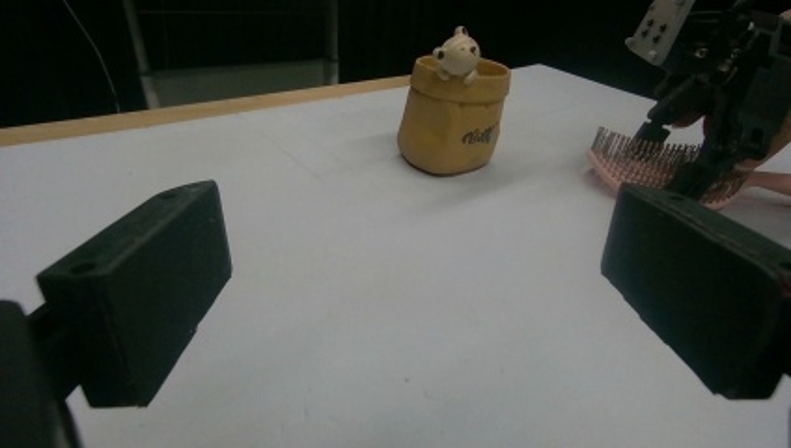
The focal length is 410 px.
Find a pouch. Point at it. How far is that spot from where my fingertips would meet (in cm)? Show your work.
Where the fingertips would meet: pixel (414, 206), depth ≈ 10.8 cm
Pouch: pixel (454, 116), depth ≈ 29.7 cm
Ahead = object depth - fingertip depth = 29.7 - 10.8 = 18.9 cm
Right of the fingertips ≈ 3.8 cm
Down from the fingertips ≈ -7.4 cm
Distance = √(ahead² + right² + down²) = √(18.9² + 3.8² + (-7.4)²) = 20.6 cm
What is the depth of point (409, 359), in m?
0.179
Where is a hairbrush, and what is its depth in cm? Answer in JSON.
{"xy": [644, 159], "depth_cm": 32.4}
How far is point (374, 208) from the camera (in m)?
0.277
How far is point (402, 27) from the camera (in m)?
2.382
